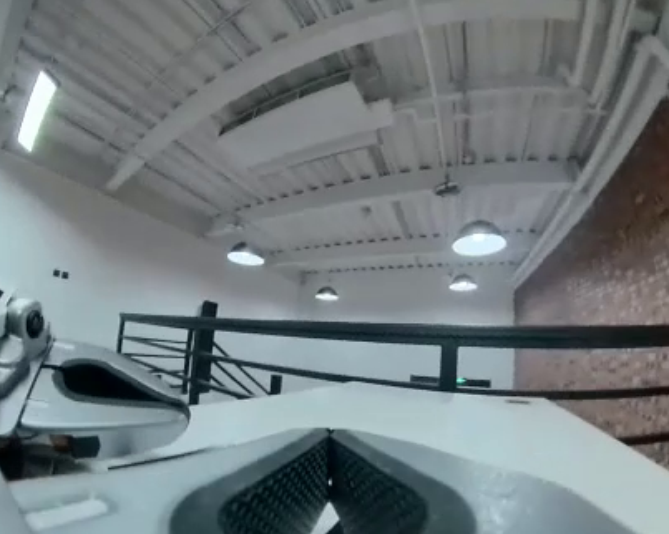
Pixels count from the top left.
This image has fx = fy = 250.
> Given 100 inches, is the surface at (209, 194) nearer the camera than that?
no
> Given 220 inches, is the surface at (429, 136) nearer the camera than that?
yes
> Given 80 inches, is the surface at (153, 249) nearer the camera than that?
no
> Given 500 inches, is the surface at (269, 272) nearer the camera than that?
yes
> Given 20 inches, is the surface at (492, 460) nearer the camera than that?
yes
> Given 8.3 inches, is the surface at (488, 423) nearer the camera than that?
no
